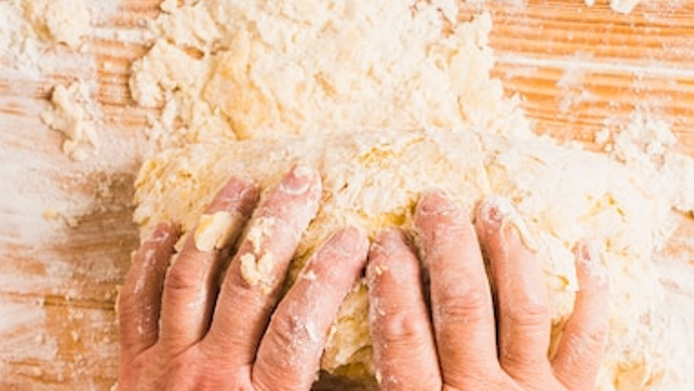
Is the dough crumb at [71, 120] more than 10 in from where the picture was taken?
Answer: yes
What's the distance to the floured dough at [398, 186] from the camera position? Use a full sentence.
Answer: The floured dough at [398, 186] has a depth from the camera of 53.2 cm.
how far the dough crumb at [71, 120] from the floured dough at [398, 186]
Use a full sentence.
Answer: The direct distance between the dough crumb at [71, 120] and the floured dough at [398, 186] works out to 16.9 cm.
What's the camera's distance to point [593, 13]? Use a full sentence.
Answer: The estimated depth of point [593, 13] from the camera is 61.7 cm.
